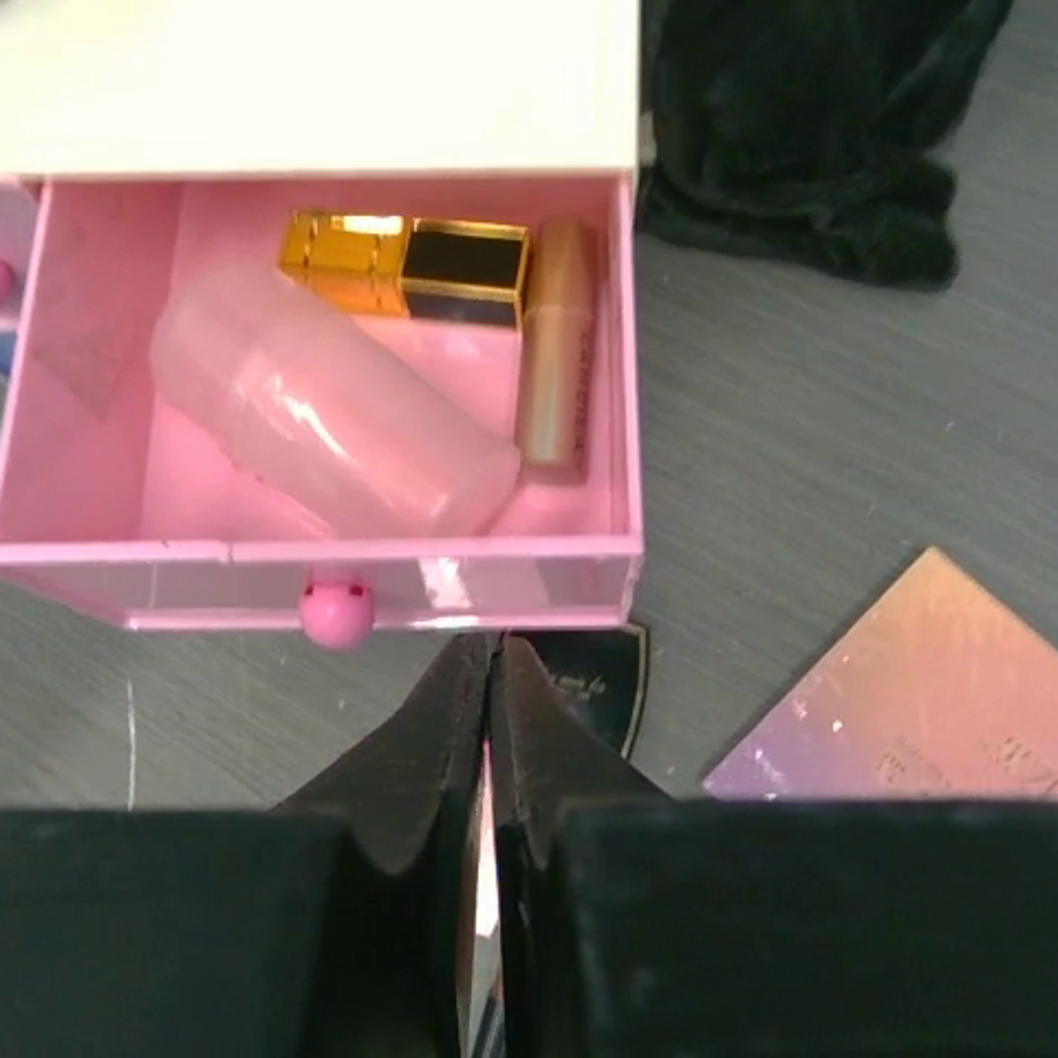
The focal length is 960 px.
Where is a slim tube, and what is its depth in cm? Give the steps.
Location: (560, 355)
Endpoints: (545, 468), (567, 220)
Size in pixels = √((567 - 545)² + (468 - 220)²) = 249 px
Physical size ≈ 7.2 cm
Distance = focal length · physical size / size in pixels = 960 · 7.2 / 249 = 27.8 cm
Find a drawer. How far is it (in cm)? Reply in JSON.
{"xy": [76, 472], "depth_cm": 24.1}
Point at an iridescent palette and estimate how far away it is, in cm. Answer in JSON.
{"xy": [990, 739], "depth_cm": 39.7}
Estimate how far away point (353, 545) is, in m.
0.22
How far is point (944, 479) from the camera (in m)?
0.44
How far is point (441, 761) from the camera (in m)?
0.09
